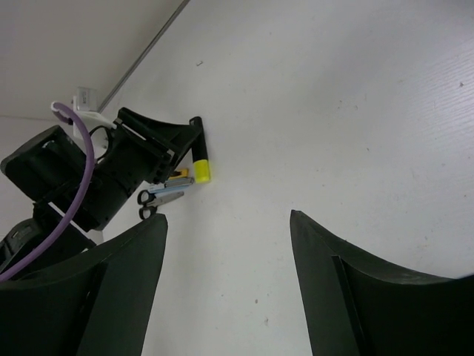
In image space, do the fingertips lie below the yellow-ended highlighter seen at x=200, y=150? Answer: yes
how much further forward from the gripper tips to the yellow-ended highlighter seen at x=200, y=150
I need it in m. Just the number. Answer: 0.247
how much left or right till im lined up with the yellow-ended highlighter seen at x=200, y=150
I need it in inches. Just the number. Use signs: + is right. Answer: -2.1
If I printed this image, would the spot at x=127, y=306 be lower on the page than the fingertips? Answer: yes
